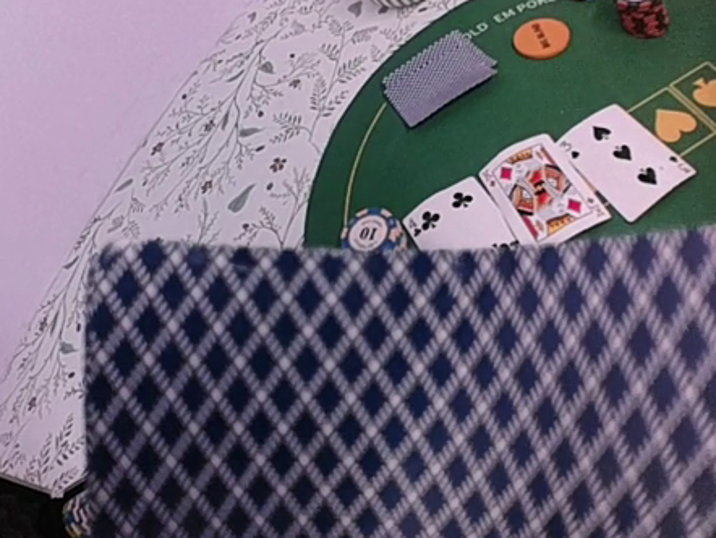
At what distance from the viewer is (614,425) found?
0.146ft

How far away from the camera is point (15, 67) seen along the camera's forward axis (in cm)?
46.5

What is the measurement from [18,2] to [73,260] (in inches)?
11.45

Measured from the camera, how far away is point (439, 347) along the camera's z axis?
49mm

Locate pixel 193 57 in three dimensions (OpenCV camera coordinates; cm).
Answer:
(-20.5, -26.7, 64.1)

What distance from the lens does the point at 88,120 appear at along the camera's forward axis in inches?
21.73

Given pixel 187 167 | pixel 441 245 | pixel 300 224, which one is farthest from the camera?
pixel 187 167

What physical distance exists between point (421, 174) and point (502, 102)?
8.7cm

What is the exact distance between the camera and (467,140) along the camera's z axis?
0.405 m

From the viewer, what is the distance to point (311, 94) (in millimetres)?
514

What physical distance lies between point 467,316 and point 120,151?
2.077ft

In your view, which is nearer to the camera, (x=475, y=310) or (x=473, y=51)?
(x=475, y=310)

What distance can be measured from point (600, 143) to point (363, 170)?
184mm

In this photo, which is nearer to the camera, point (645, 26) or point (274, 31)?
point (645, 26)

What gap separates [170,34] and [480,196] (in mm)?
452

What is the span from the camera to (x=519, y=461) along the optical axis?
4.6cm

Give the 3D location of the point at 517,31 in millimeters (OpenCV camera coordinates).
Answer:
(140, -203, 434)

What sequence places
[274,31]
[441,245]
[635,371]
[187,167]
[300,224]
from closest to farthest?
[635,371] < [441,245] < [300,224] < [187,167] < [274,31]

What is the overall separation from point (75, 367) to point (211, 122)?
0.292m

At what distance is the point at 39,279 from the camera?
0.550 m

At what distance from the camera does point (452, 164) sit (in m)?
0.399

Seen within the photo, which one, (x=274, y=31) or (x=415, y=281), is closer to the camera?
(x=415, y=281)

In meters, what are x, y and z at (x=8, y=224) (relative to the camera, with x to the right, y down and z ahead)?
(-0.370, -0.047, 0.505)
